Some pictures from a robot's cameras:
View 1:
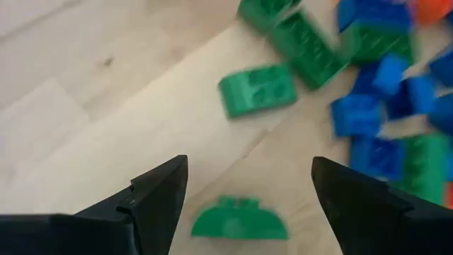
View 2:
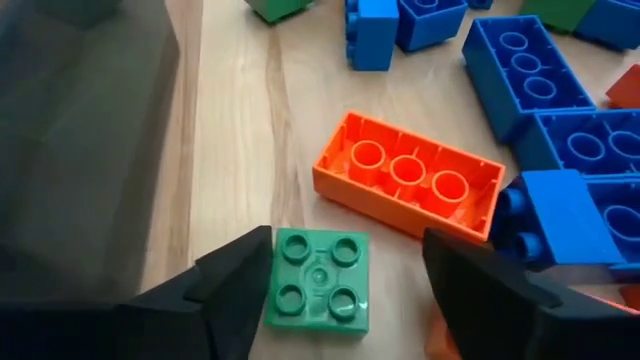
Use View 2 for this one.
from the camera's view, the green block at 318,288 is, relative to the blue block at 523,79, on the left.
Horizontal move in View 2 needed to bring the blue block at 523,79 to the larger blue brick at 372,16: left.
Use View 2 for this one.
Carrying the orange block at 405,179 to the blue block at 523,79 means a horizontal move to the right in the frame.
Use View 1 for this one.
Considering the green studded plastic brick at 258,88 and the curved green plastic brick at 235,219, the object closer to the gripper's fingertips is the curved green plastic brick.
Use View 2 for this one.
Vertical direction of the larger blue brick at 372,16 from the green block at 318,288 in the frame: up
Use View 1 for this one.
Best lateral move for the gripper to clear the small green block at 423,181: left.
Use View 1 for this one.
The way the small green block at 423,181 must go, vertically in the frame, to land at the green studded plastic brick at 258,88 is up.
